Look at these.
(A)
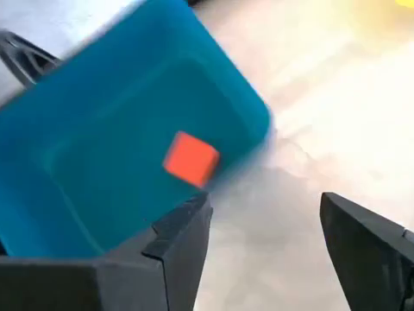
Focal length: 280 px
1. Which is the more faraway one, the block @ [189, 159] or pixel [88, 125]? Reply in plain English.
Comparing the block @ [189, 159] with pixel [88, 125], the object at greater depth is pixel [88, 125].
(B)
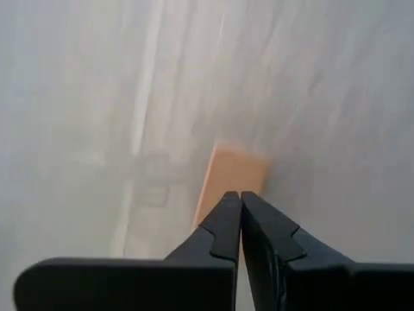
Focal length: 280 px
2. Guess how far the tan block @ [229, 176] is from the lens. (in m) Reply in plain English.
The depth of the tan block @ [229, 176] is 0.141m.
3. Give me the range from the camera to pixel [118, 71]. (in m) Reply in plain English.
Pixel [118, 71] has a depth from the camera of 0.153m.
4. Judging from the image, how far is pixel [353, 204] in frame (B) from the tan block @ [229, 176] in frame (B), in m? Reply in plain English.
The tan block @ [229, 176] in frame (B) lies at a distance from pixel [353, 204] in frame (B) of about 0.074m.
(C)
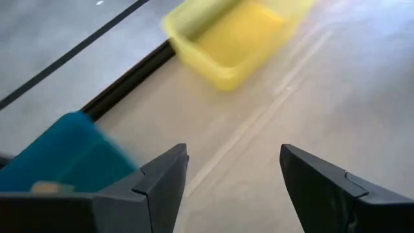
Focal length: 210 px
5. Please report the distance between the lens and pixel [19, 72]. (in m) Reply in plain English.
The camera sees pixel [19, 72] at a depth of 1.482m.
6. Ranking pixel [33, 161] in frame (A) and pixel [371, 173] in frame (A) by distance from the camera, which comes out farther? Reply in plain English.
Checking pixel [33, 161] in frame (A) against pixel [371, 173] in frame (A), the farther from the camera turns out to be pixel [33, 161] in frame (A).
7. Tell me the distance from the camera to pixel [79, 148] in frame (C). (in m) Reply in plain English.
The depth of pixel [79, 148] in frame (C) is 0.268m.
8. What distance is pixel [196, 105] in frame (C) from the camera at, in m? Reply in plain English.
Relative to the camera, pixel [196, 105] in frame (C) sits at a depth of 0.295m.
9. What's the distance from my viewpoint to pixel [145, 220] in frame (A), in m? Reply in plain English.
Looking through the camera, pixel [145, 220] in frame (A) is about 0.238m away.
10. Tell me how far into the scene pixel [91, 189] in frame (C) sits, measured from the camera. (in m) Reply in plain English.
As far as I can tell, pixel [91, 189] in frame (C) is 0.259m from the camera.
